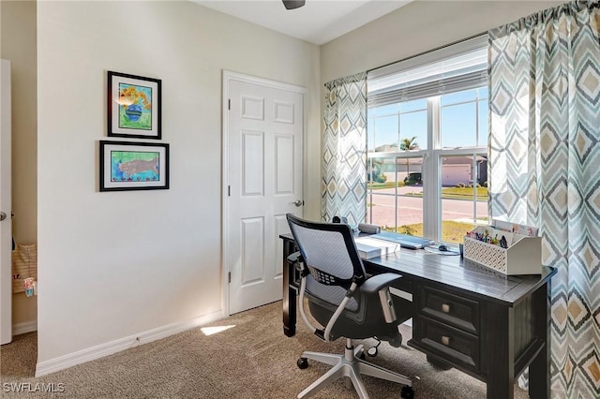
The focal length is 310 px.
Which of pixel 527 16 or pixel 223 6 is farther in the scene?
pixel 223 6

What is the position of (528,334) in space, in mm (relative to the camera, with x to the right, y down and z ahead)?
(1122, 666, 1533)

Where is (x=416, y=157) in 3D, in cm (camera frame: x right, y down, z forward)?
(93, -33, 249)

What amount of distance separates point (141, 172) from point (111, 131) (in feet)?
1.08

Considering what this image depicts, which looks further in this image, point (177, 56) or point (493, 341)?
point (177, 56)

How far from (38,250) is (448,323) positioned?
7.63 ft

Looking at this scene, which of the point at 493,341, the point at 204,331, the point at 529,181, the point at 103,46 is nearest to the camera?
the point at 493,341

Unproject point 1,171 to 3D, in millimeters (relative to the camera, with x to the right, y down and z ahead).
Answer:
(-2094, -194, 2188)

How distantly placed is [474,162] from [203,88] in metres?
2.12

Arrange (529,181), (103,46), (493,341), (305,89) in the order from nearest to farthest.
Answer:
(493,341)
(529,181)
(103,46)
(305,89)

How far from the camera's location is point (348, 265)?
1.45 meters

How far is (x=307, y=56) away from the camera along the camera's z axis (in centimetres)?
315

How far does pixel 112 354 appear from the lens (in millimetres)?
2145

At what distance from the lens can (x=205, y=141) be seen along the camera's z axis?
100 inches

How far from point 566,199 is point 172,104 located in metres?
2.58

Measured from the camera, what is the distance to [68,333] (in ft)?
6.62

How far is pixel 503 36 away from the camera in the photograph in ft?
6.11

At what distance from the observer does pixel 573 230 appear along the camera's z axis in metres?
1.61

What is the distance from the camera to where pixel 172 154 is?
93.7 inches

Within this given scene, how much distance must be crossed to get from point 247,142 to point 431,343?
2.08m

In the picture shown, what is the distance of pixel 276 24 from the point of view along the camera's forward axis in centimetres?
279

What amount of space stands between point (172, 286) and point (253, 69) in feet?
6.43

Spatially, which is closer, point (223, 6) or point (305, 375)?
point (305, 375)
